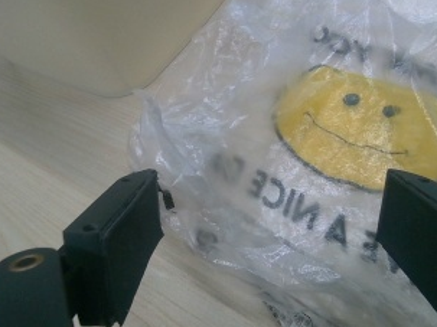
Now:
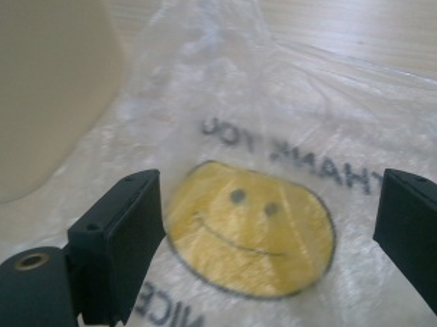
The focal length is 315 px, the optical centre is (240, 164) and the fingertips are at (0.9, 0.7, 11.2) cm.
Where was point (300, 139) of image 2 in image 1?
[419, 50]
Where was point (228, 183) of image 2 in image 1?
[340, 87]
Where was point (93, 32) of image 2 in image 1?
out of view
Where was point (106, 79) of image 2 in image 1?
out of view
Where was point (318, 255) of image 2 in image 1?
out of view
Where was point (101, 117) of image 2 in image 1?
[214, 16]
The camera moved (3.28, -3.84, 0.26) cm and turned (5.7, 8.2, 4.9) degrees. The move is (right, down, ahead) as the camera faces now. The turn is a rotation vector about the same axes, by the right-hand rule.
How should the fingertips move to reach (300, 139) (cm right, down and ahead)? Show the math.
In image 1: (419, 50)
Lens distortion: small
Without the rotation = (419, 50) rotated by (-5.7, -8.2, -4.9) degrees = (351, 79)
Parallax in y = 79 − 139 = -60 px
Pixels from centre = 79 − 164 = -85 px
Depth = (focal length × move down − pixels from centre × move ahead) ÷ parallax = (315 × (-3.84) − (-85) × 0.26) ÷ (-60) = (-1209.6 − (-22.1)) ÷ (-60) = -1187.5 ÷ (-60) = 19.8 cm
Right of the camera = (x − centre x) × depth ÷ focal length = (300 − 240) × 19.8 ÷ 315 = 3.8 cm
Down from the camera = (y − centre y) × depth ÷ focal length = (139 − 164) × 19.8 ÷ 315 = -1.6 cm
Offset = (right, down, depth) − fingertips = (3.8, -1.6, 19.8) − (0.9, 0.7, 11.2) = (2.9, -2.3, 8.6) cm
Would the fingertips close on that exact spot? no
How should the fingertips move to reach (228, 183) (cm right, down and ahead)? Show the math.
In image 1: (340, 87)
Lens distortion: small
Without the rotation = (340, 87) rotated by (-5.7, -8.2, -4.9) degrees = (286, 116)
Parallax in y = 116 − 183 = -67 px
Pixels from centre = 116 − 164 = -48 px
Depth = (focal length × move down − pixels from centre × move ahead) ÷ parallax = (315 × (-3.84) − (-48) × 0.26) ÷ (-67) = (-1209.6 − (-12.48)) ÷ (-67) = -1197.12 ÷ (-67) = 17.9 cm
Right of the camera = (x − centre x) × depth ÷ focal length = (228 − 240) × 17.9 ÷ 315 = -0.7 cm
Down from the camera = (y − centre y) × depth ÷ focal length = (183 − 164) × 17.9 ÷ 315 = 1.1 cm
Offset = (right, down, depth) − fingertips = (-0.7, 1.1, 17.9) − (0.9, 0.7, 11.2) = (-1.6, 0.4, 6.7) cm
Would the fingertips close on that exact spot? no
